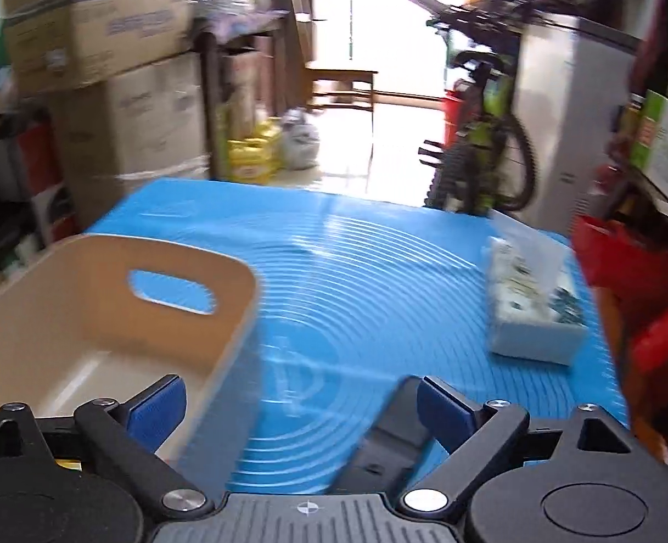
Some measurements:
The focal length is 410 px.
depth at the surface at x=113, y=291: 33 centimeters
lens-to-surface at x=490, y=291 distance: 41 centimeters
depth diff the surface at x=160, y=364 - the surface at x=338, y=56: -250 centimeters
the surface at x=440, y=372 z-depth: 35 centimeters
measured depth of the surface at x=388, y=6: 257 centimeters
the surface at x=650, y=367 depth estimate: 65 centimeters
